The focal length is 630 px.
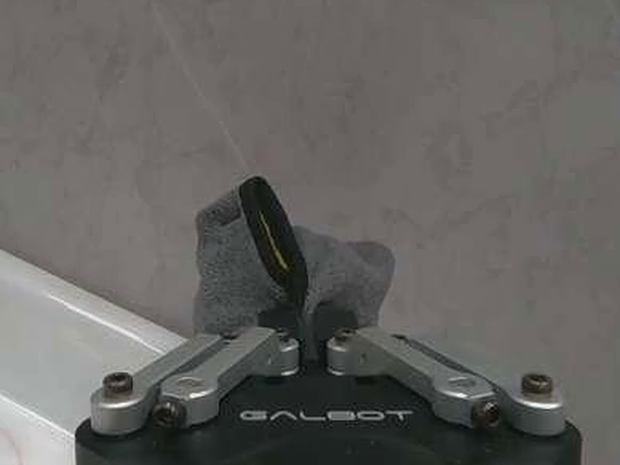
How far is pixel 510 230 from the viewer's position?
0.328 m

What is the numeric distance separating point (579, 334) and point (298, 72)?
199mm

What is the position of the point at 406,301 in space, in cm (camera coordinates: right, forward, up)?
(5.1, 34.3, -3.6)

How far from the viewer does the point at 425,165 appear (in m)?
0.327

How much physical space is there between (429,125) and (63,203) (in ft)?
0.702

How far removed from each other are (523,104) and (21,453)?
31.4cm

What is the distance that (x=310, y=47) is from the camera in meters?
0.323

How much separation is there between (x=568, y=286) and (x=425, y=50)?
0.141 meters

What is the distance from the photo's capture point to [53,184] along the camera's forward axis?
1.179ft

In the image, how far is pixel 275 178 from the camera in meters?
0.339

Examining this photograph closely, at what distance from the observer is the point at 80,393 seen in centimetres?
34.6

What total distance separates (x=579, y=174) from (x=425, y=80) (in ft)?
0.293

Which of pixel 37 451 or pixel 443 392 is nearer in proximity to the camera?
pixel 443 392

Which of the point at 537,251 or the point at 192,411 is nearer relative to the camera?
the point at 192,411

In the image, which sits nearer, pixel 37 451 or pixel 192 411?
pixel 192 411

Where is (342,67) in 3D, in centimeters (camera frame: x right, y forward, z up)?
(1.7, 32.3, 8.6)

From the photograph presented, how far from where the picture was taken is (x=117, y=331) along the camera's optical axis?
1.137 ft

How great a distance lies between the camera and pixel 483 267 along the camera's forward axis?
1.095 feet

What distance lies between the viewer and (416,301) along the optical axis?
34.2 centimetres

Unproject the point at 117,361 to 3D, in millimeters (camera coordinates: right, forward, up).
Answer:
(-106, 343, -71)

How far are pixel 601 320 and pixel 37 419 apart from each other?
0.306m
